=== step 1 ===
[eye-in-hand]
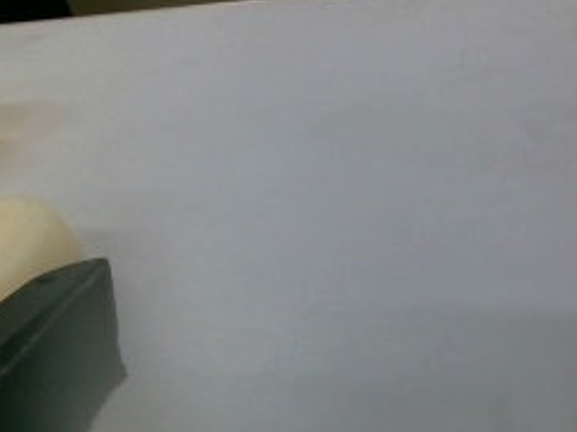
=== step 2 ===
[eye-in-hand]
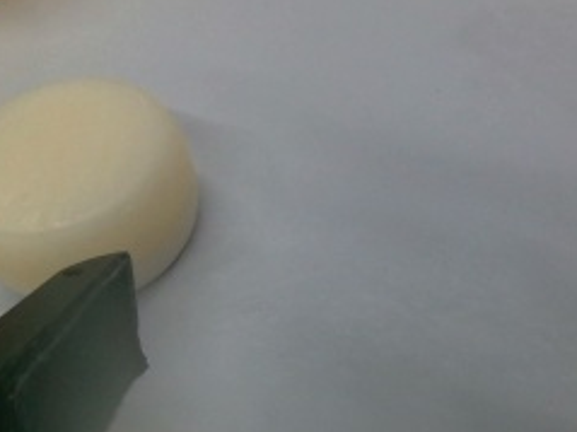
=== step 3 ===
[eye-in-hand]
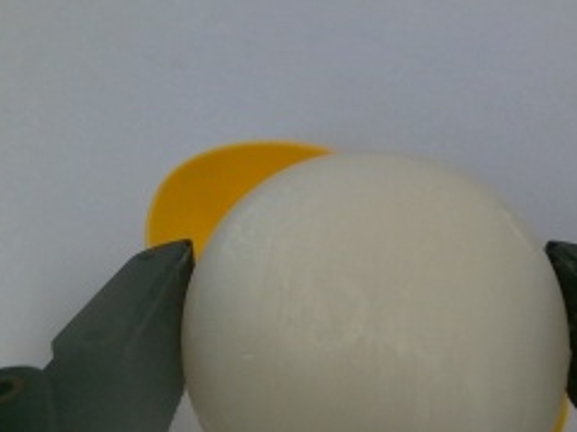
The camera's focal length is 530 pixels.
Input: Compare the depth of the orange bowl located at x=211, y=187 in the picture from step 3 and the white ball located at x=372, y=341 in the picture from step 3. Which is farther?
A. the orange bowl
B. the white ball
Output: A
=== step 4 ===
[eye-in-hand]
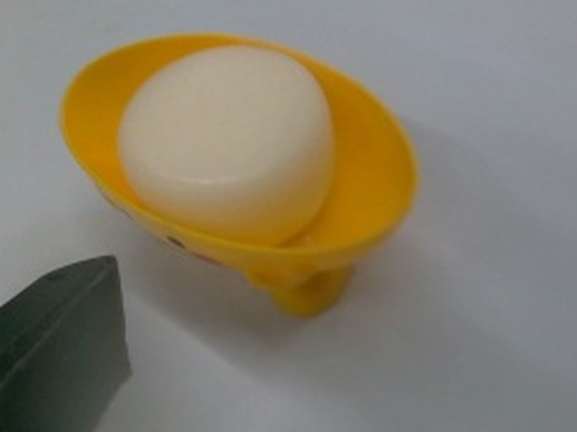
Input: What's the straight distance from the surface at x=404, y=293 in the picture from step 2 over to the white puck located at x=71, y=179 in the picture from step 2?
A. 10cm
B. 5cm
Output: A
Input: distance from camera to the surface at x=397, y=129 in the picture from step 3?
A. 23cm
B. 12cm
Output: A
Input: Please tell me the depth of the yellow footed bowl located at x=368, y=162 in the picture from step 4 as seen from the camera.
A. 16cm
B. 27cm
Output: A
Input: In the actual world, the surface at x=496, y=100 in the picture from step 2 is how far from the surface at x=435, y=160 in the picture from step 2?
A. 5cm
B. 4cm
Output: B
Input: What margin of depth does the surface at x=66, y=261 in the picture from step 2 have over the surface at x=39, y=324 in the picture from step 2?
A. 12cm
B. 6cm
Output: B
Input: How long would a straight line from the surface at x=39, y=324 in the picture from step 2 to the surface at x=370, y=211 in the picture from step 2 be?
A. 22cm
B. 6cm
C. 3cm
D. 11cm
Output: D
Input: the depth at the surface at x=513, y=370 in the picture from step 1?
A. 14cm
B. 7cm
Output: A
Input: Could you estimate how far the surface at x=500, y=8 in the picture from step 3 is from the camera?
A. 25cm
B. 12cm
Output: A
